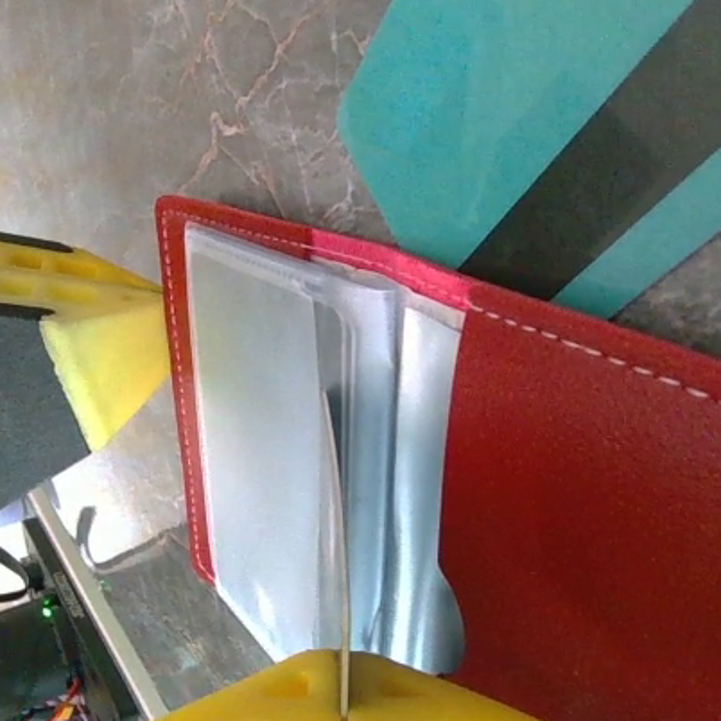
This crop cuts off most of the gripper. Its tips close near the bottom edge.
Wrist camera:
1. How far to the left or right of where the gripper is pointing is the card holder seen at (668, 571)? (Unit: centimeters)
Looks like 3.5 centimeters right.
